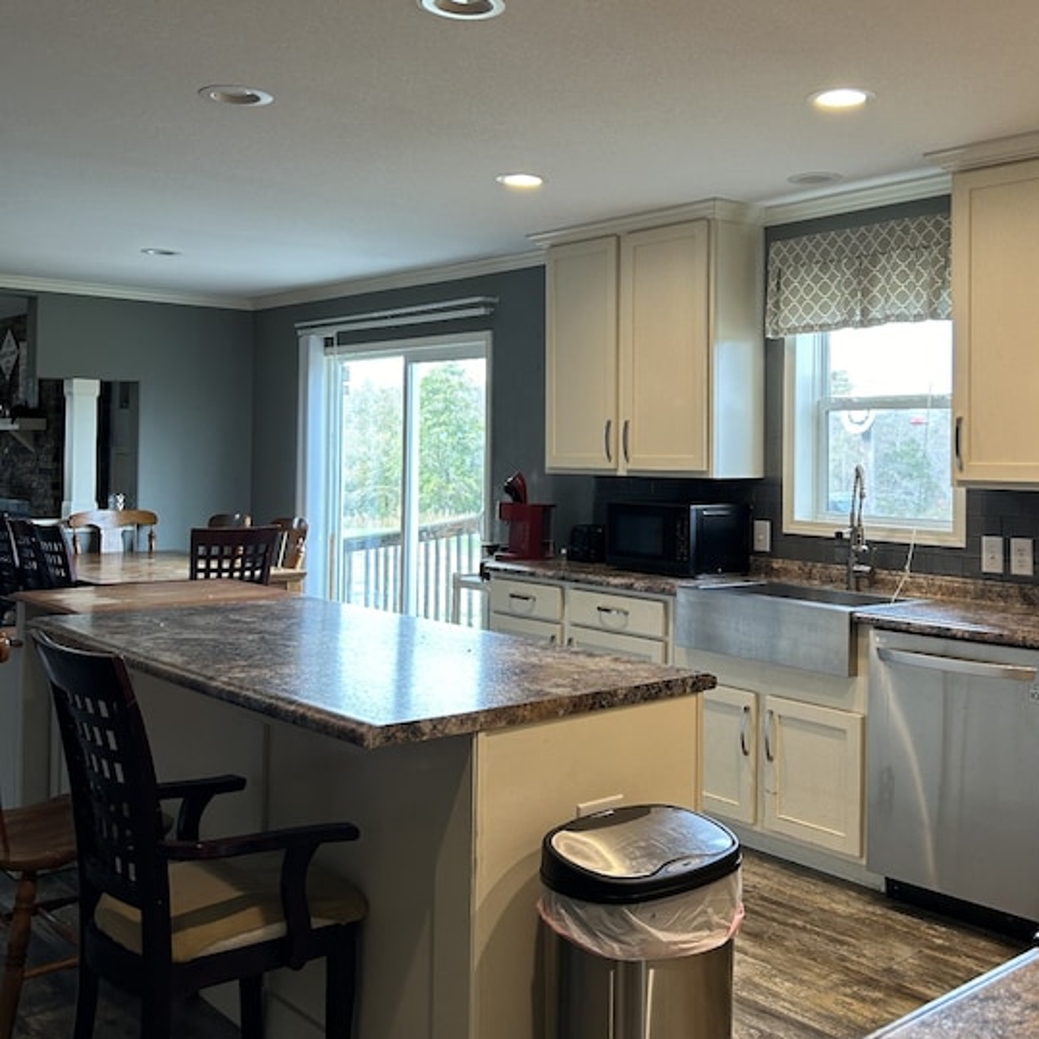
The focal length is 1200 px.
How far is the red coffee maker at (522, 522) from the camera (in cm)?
554.7
